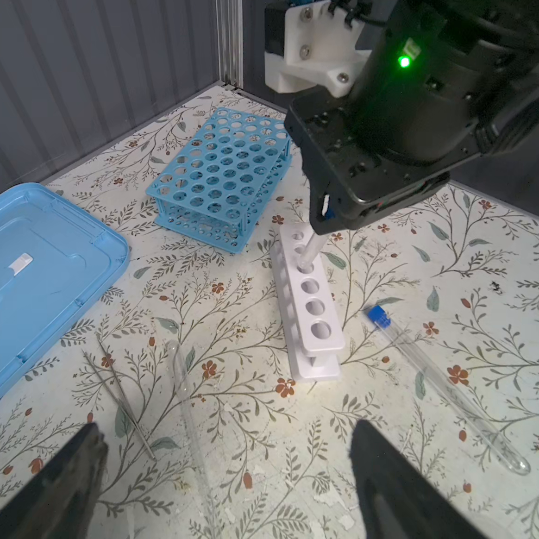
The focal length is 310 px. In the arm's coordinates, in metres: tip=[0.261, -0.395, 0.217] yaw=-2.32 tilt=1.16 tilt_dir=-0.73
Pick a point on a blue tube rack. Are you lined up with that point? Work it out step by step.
Blue tube rack: pixel (213, 188)
Going straight down, the gripper lands at: (238, 503)
Offset right in the image ≈ -0.017 m
Offset up in the image ≈ 0.285 m
Image right, in the arm's axes = (cos(yaw), sin(yaw)) = (cos(-2.32), sin(-2.32)) = (-0.681, -0.732)
Image up, in the arm's axes = (-sin(yaw), cos(yaw)) = (0.732, -0.681)
Move = offset right × image right + offset up × image up = -0.017 × (-0.681, -0.732) + 0.285 × (0.732, -0.681) = (0.220, -0.182) m
Target = tip + move = (0.261, -0.395) + (0.220, -0.182) = (0.481, -0.577) m
Length of the move = √(0.220² + (-0.182)²) = 0.286 m
Lined up (within 0.02 m)? 0.286 ≥ 0.02, so no
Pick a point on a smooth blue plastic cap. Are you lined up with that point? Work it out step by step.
Smooth blue plastic cap: pixel (377, 314)
Going straight down, the gripper lands at: (238, 503)
Offset right in the image ≈ 0.150 m
Offset up in the image ≈ 0.145 m
Image right, in the arm's axes = (cos(yaw), sin(yaw)) = (cos(-2.32), sin(-2.32)) = (-0.681, -0.732)
Image up, in the arm's axes = (-sin(yaw), cos(yaw)) = (0.732, -0.681)
Move = offset right × image right + offset up × image up = 0.150 × (-0.681, -0.732) + 0.145 × (0.732, -0.681) = (0.004, -0.209) m
Target = tip + move = (0.261, -0.395) + (0.004, -0.209) = (0.265, -0.604) m
Length of the move = √(0.004² + (-0.209)²) = 0.209 m
Lined up (within 0.02 m)? 0.209 ≥ 0.02, so no
